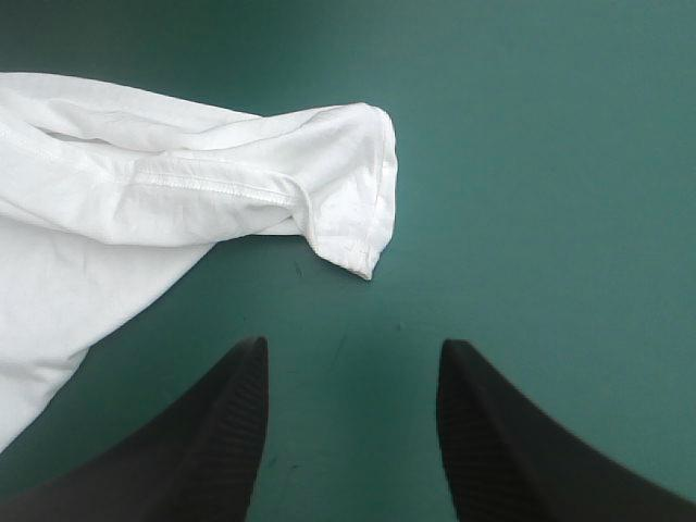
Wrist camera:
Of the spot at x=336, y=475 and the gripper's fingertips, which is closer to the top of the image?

the gripper's fingertips

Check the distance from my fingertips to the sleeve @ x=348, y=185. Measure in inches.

9.6

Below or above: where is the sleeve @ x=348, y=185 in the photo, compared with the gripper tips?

above

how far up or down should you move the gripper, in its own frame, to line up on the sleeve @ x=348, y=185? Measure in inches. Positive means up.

-0.9

